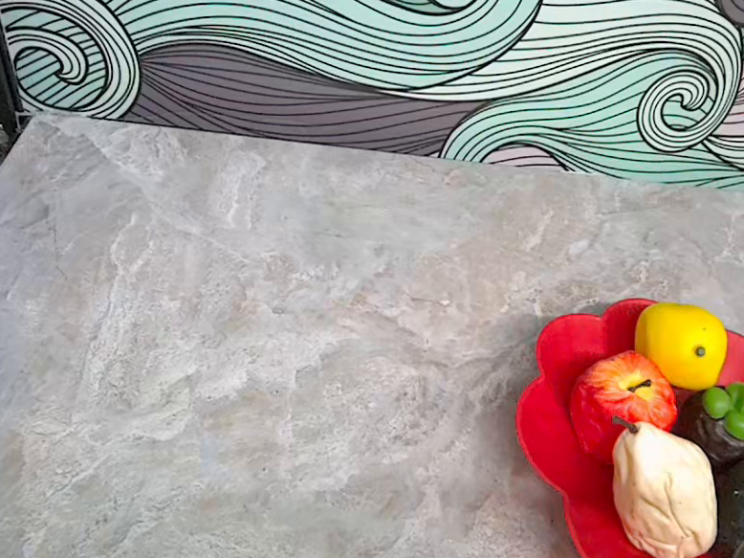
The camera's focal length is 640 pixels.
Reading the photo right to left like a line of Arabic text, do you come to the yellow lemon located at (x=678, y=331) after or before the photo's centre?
Before.
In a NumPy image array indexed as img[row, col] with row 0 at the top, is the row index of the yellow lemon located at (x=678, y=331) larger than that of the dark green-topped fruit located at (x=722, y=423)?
No.
